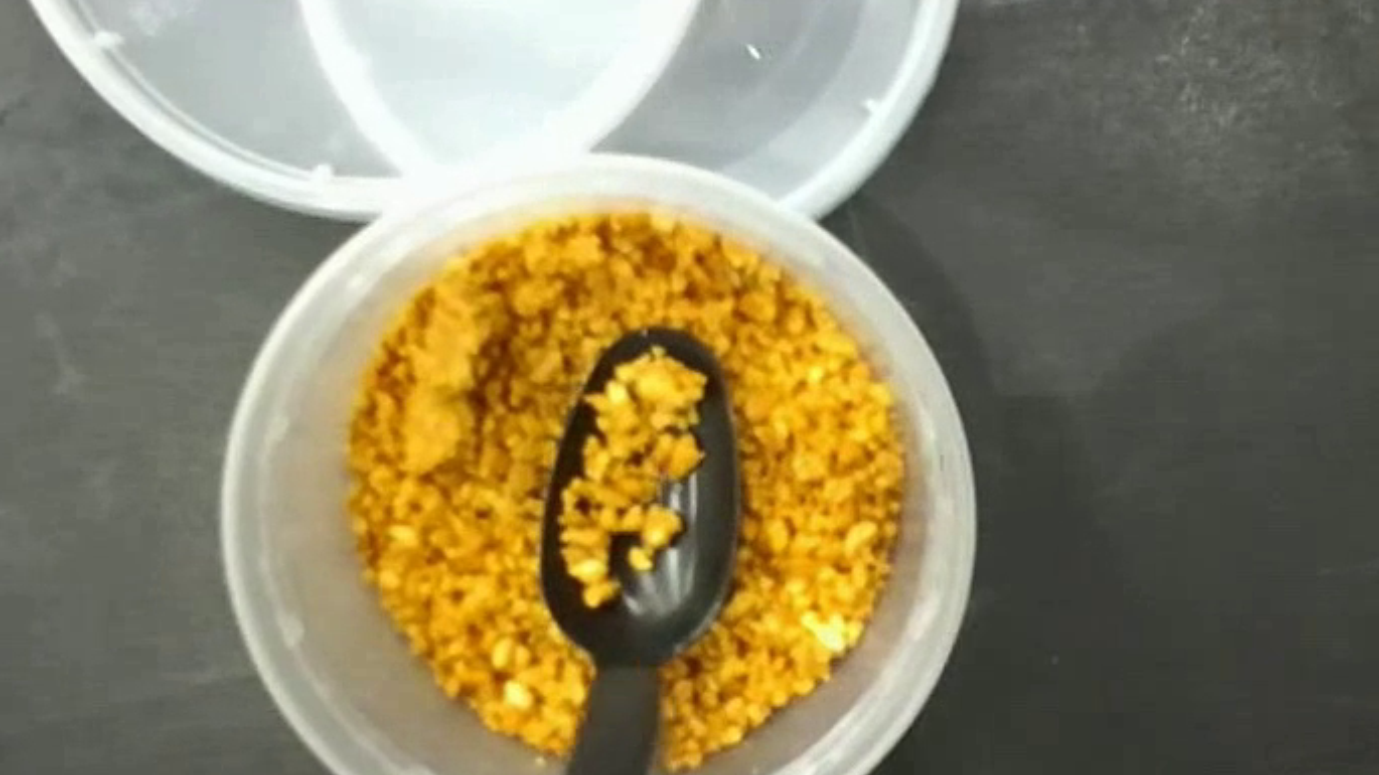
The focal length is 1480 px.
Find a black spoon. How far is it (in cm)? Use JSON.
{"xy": [653, 621], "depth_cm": 25.4}
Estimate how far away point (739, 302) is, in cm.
25.0
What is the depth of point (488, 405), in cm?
25.5
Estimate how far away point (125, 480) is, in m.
0.279
